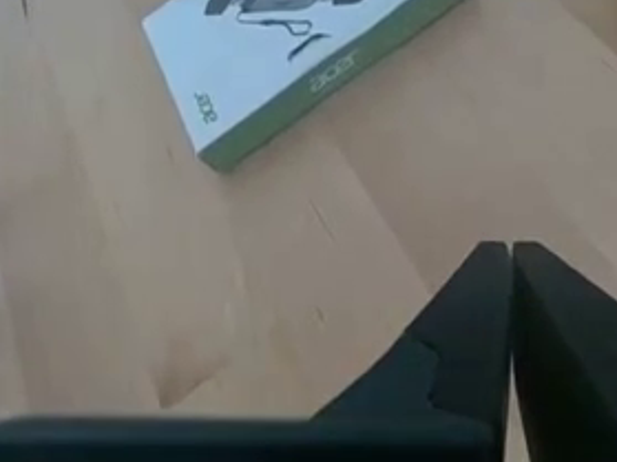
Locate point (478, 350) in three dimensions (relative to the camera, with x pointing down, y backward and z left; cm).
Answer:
(1.2, -7.2, -1.7)

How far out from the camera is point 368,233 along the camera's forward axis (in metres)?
0.230

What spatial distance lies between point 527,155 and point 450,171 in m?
0.025

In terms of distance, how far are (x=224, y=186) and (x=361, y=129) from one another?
0.180 ft

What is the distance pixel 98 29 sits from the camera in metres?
0.349

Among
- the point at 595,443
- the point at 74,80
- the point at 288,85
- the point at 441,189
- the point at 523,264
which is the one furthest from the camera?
the point at 74,80

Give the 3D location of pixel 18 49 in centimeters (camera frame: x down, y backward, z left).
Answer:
(-8.9, -37.2, 13.8)

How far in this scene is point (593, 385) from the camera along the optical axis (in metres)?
0.066

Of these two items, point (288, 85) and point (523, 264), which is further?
point (288, 85)

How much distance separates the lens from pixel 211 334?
0.802 feet

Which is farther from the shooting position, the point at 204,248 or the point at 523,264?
the point at 204,248

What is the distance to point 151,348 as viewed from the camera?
0.834ft

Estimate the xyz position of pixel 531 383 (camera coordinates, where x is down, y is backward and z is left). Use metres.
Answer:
(0.020, -0.091, -0.029)

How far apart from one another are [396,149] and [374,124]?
14 mm

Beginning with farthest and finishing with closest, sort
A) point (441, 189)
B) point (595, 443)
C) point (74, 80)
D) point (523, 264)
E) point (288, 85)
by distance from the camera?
point (74, 80), point (288, 85), point (441, 189), point (523, 264), point (595, 443)

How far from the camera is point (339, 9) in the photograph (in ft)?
0.847

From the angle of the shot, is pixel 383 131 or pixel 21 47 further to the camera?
pixel 21 47

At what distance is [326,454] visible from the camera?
0.036m

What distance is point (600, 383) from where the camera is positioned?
65 millimetres

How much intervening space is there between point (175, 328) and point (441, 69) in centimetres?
12.4

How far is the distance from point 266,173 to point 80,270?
0.261ft

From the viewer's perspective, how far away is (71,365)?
0.268 metres

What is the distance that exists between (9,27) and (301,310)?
247 mm
